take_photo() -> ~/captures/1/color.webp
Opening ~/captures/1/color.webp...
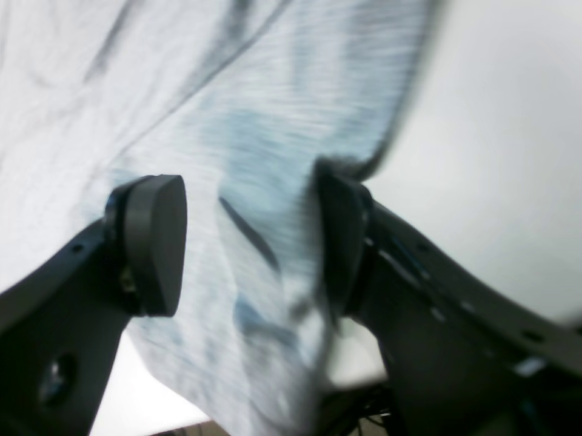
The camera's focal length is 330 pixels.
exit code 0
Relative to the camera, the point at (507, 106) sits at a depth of 3.8 in.
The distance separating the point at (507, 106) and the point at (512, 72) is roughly 0.4 in.
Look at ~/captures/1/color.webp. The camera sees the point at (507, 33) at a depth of 3.9 in.
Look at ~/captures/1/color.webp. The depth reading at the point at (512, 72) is 3.8 in.
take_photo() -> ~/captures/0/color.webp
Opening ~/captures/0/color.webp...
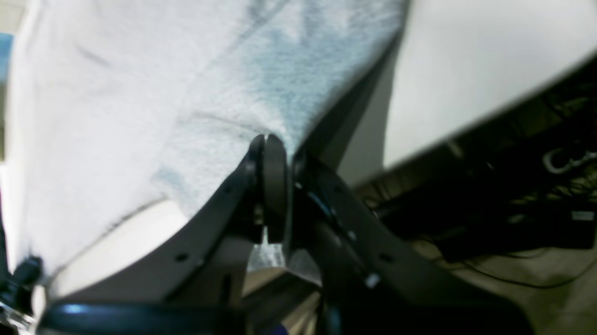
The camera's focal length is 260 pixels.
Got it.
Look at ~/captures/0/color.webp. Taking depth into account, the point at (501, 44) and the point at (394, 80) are 1.6 in apart.
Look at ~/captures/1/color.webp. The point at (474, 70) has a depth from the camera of 4.0 in.
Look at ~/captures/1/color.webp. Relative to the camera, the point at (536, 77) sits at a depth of 3.7 in.
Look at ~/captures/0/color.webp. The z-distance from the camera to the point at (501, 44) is 4.0 in.
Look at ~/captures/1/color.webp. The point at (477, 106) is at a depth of 4.0 in.
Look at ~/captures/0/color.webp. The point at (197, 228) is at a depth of 2.7 in.
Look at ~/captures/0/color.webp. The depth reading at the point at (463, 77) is 4.2 in.
